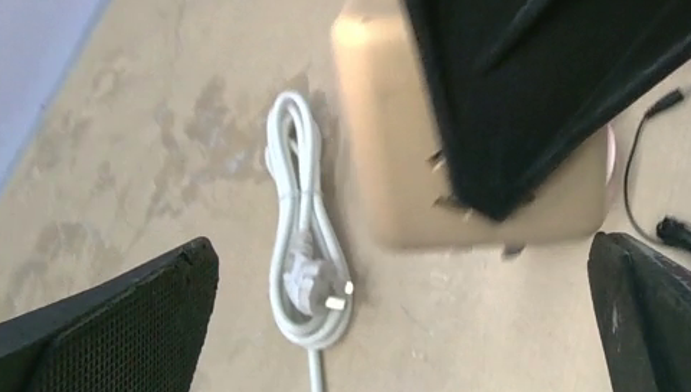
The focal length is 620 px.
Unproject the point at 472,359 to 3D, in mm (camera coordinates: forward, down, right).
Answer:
(374, 98, 78)

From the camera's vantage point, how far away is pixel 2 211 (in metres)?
0.615

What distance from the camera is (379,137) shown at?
0.427 ft

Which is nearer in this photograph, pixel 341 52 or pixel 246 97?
pixel 341 52

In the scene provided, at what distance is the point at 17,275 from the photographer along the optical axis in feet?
1.892

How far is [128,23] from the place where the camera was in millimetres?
628

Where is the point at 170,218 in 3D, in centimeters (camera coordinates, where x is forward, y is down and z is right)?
(52.1, 1.6, -13.5)

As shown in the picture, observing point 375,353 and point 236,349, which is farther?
point 236,349

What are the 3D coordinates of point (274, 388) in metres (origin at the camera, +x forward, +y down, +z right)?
(0.431, 0.126, -0.044)

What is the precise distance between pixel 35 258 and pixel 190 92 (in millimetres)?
190

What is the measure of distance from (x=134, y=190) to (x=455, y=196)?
46.4 cm

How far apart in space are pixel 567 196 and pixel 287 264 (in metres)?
0.301

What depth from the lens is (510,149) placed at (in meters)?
0.115

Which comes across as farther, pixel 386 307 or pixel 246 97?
pixel 246 97

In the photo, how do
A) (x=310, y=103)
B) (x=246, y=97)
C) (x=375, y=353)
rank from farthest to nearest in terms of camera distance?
(x=246, y=97) > (x=310, y=103) > (x=375, y=353)

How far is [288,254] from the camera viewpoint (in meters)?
0.420

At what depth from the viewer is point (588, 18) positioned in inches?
3.70

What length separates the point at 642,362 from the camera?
0.361 feet

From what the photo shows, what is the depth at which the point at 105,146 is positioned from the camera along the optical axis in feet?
1.913

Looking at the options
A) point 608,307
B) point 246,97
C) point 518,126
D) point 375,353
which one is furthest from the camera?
point 246,97

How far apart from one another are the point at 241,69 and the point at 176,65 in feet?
0.244

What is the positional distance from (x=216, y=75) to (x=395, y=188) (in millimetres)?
444

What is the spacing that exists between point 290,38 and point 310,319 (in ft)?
0.797
